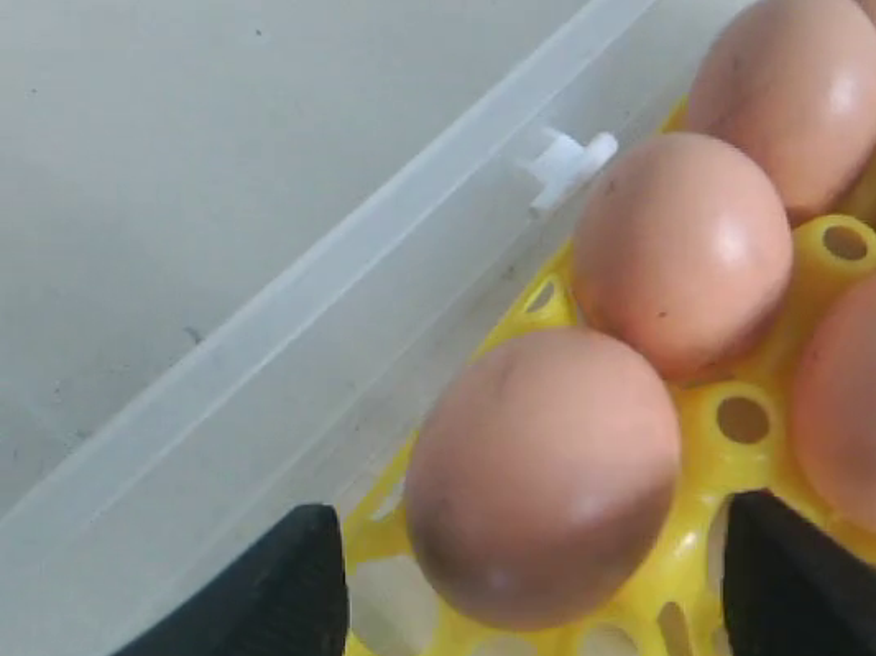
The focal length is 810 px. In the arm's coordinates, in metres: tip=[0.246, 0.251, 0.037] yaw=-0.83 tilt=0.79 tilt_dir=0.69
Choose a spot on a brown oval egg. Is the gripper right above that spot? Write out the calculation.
Brown oval egg: pixel (541, 479)
Where the gripper would land: (531, 561)
Offset right in the image ≈ 0.002 m
Offset up in the image ≈ 0.011 m
Image right, in the arm's axes = (cos(yaw), sin(yaw)) = (cos(-0.83), sin(-0.83)) = (0.675, -0.738)
Image up, in the arm's axes = (-sin(yaw), cos(yaw)) = (0.738, 0.675)
Move = offset right × image right + offset up × image up = 0.002 × (0.675, -0.738) + 0.011 × (0.738, 0.675) = (0.009, 0.006) m
New position = tip + move = (0.246, 0.251) + (0.009, 0.006) = (0.255, 0.257) m
Length of the move = √(0.009² + 0.006²) = 0.011 m
Lined up (within 0.02 m)? 0.011 < 0.02, so yes
